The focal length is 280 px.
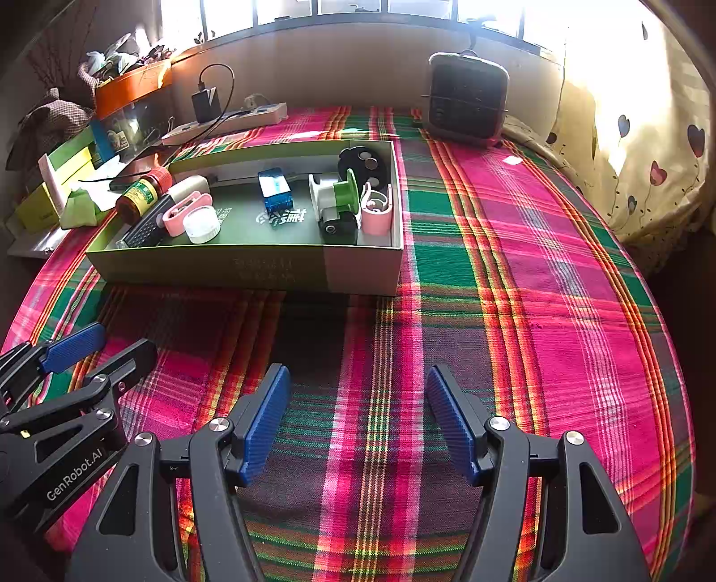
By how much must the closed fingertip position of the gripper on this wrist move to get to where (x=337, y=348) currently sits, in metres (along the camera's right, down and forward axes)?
(-0.010, -0.013, 0.004)

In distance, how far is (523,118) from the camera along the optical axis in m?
0.411

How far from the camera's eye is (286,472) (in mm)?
96

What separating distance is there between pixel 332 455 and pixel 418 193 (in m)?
0.209

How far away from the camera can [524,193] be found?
9.34 inches

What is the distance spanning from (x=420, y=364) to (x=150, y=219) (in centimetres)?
22.5

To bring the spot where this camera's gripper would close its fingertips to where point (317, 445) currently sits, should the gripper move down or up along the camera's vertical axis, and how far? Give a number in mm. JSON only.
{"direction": "down", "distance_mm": 25}

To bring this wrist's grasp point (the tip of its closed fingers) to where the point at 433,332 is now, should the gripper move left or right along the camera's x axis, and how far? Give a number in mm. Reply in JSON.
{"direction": "right", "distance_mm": 39}

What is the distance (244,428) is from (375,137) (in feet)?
1.155

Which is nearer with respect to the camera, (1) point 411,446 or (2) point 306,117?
(1) point 411,446

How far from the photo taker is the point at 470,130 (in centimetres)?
29.8

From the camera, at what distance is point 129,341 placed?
0.133 m

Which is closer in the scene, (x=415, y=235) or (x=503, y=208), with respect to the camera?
(x=415, y=235)

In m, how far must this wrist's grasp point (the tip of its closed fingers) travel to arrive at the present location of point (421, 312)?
0.048

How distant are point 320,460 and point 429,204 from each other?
19.9 centimetres

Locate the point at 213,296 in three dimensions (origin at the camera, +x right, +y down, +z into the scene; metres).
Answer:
(-0.088, -0.003, 0.154)

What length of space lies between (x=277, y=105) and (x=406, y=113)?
0.237m

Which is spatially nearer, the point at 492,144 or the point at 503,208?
the point at 503,208

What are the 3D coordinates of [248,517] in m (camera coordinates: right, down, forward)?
(-0.045, 0.091, 0.082)

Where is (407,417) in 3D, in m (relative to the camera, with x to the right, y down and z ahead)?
(0.023, 0.051, 0.112)

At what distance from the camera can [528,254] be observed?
0.176m

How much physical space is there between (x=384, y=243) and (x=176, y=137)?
0.495 m

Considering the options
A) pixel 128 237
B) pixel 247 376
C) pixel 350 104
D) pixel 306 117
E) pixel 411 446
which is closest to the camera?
pixel 411 446

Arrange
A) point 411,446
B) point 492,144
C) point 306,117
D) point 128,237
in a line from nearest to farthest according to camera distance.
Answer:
point 411,446
point 128,237
point 492,144
point 306,117

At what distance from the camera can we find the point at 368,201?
180 mm

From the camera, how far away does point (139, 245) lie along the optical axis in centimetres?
16.2

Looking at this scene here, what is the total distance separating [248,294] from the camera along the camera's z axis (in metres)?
0.154
